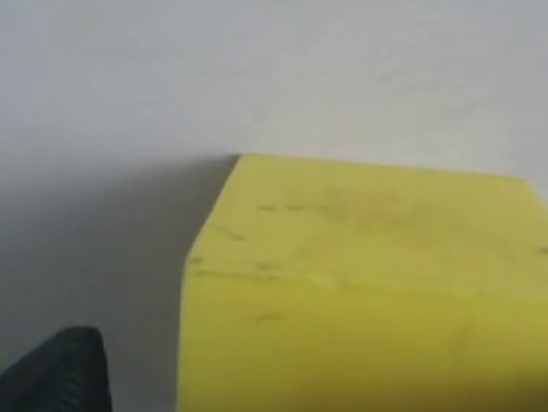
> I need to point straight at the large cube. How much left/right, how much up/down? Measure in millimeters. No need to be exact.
right 6; up 16
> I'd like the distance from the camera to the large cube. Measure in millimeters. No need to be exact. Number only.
102
